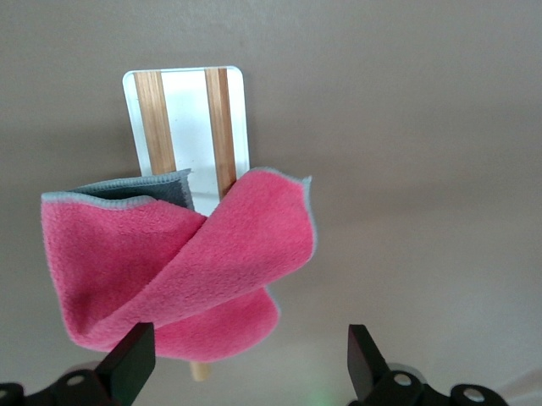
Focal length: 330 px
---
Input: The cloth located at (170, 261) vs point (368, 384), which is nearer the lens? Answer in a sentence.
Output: Pretty sure it's point (368, 384).
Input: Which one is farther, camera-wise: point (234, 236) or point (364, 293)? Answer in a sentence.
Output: Point (364, 293) is further.
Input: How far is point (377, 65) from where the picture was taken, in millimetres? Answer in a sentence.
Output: Point (377, 65) sits about 341 mm away.
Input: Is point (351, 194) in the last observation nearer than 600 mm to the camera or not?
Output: yes
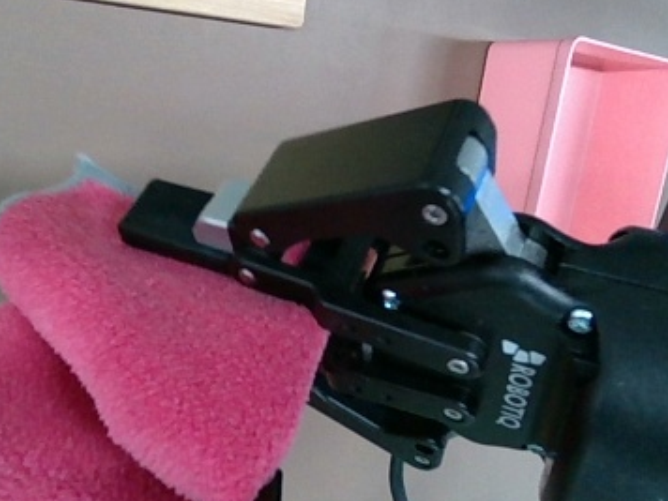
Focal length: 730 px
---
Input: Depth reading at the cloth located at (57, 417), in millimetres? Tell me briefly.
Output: Close to 153 mm.
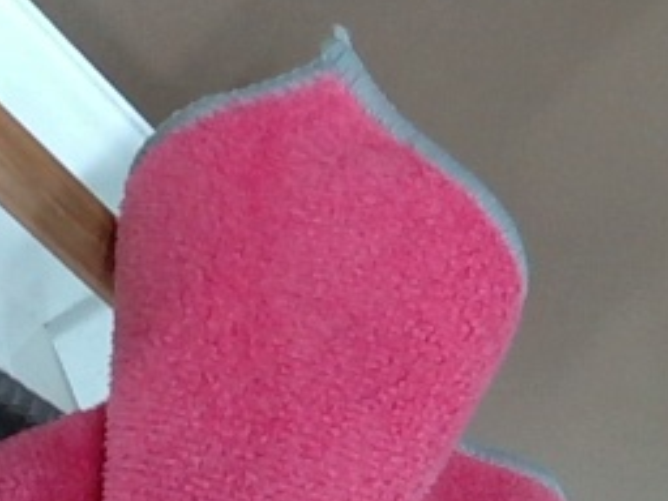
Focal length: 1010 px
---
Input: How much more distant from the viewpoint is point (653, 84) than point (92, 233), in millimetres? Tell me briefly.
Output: 172 mm.
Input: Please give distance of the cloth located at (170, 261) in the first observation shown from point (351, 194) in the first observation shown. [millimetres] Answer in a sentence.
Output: It comes to 255 mm.
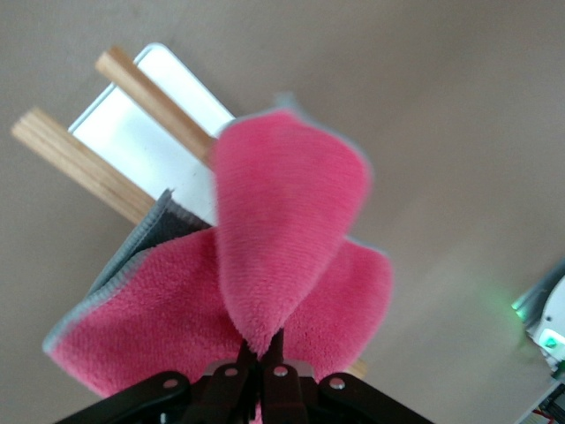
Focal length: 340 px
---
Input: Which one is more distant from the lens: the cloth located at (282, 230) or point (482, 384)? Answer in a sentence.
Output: Point (482, 384), it's more distant.
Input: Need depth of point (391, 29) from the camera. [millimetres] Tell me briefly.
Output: About 304 mm.
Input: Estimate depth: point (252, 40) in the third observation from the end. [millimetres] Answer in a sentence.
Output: Its depth is about 574 mm.
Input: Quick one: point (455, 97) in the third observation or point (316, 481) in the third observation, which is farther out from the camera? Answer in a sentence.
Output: Point (455, 97) in the third observation is the more distant one.
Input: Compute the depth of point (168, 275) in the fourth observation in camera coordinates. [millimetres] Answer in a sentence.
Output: The camera is 156 mm from point (168, 275) in the fourth observation.
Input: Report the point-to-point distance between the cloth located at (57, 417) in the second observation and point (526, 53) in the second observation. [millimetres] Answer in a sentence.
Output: I'd say 676 mm.
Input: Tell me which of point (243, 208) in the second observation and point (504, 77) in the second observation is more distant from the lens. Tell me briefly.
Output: Farther: point (504, 77) in the second observation
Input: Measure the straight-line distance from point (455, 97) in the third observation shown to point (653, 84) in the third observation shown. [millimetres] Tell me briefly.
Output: About 75 mm apart.
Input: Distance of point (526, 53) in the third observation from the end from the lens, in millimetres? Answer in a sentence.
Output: Its depth is about 736 mm.
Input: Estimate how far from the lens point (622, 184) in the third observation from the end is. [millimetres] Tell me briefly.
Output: Roughly 954 mm from the viewpoint.
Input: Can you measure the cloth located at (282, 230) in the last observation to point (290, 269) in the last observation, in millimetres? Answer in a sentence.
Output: I'd say 20 mm.
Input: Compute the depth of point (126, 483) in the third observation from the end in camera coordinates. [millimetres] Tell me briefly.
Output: Looks like 154 mm.
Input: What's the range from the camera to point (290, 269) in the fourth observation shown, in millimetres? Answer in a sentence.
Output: It's about 163 mm away.
